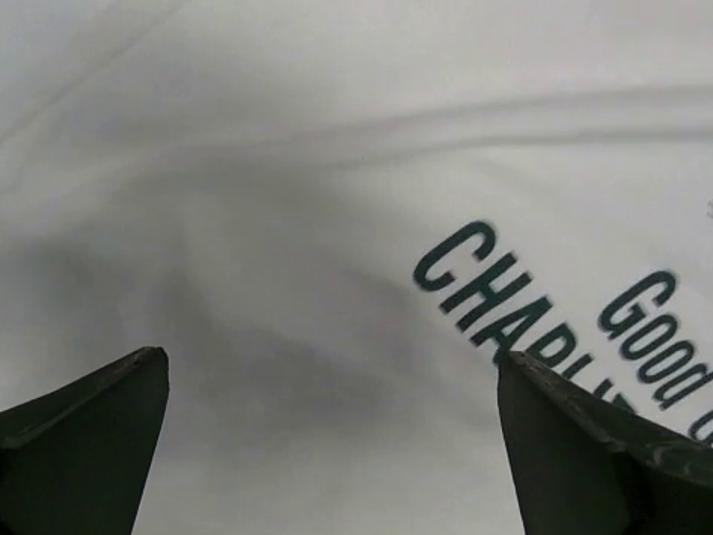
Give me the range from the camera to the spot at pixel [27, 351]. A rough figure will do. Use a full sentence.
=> In this image, the depth of the spot at pixel [27, 351] is roughly 190 millimeters.
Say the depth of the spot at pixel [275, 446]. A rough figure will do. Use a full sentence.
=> The image puts the spot at pixel [275, 446] at a depth of 213 millimeters.
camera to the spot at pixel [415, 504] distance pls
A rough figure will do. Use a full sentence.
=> The camera is separated from the spot at pixel [415, 504] by 230 millimeters.
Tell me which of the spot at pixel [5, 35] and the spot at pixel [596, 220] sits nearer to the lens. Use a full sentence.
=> Between the spot at pixel [5, 35] and the spot at pixel [596, 220], the one that comes first in depth is the spot at pixel [5, 35].
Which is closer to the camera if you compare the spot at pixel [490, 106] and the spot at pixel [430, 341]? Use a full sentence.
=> Between the spot at pixel [490, 106] and the spot at pixel [430, 341], the one that comes first in depth is the spot at pixel [490, 106].
